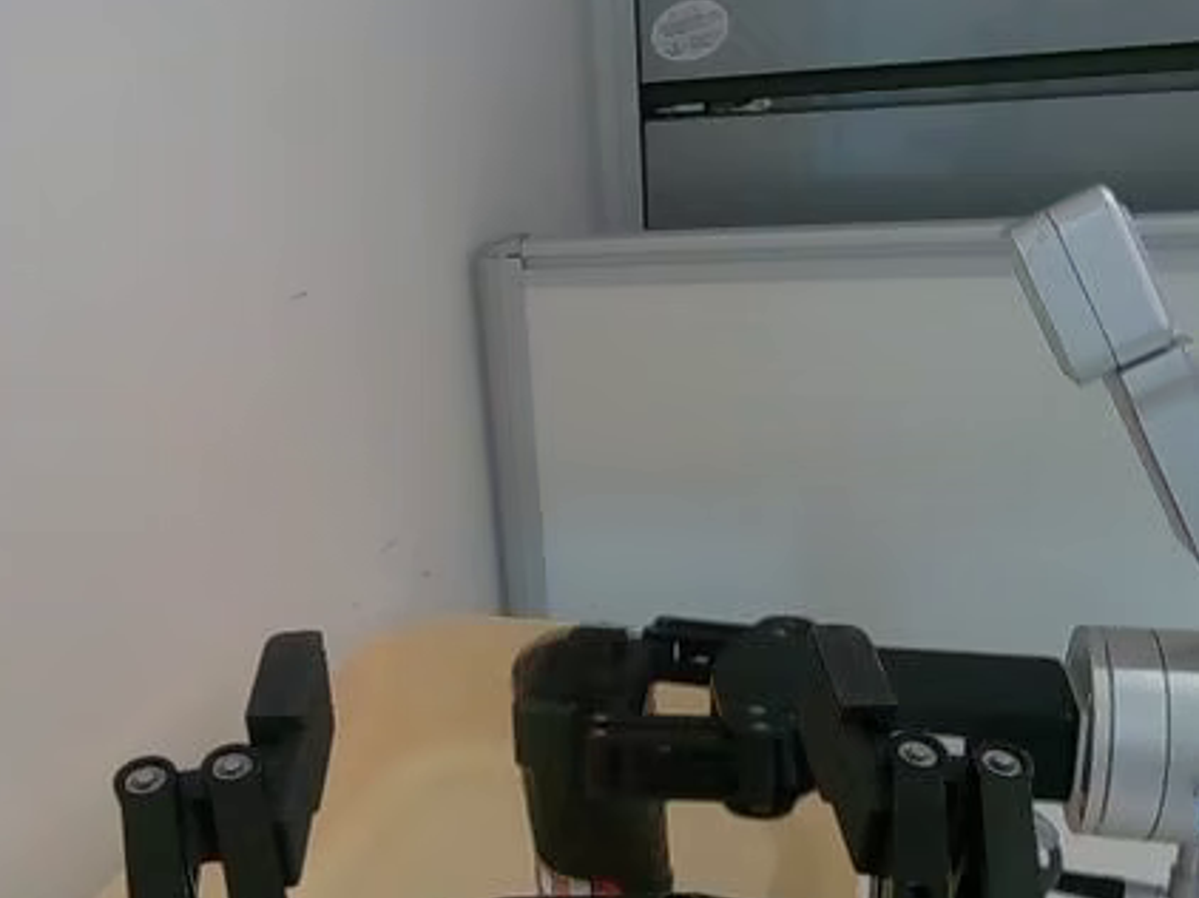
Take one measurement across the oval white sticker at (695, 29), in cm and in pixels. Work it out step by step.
Real size ~ 7.9 cm
Edge pixels: (652, 29), (728, 29)
Size in pixels = 728 - 652 = 76 px
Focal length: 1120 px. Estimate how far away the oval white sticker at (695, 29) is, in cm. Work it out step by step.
Distance = focal length * real size / size in pixels = 1120 * 7.9 / 76 = 116.4 cm
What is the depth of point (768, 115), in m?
1.164
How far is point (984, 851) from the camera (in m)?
0.145
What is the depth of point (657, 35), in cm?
116.5
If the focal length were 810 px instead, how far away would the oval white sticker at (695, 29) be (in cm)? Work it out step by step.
Distance = focal length * real size / size in pixels = 810 * 7.9 / 76 = 84.2 cm
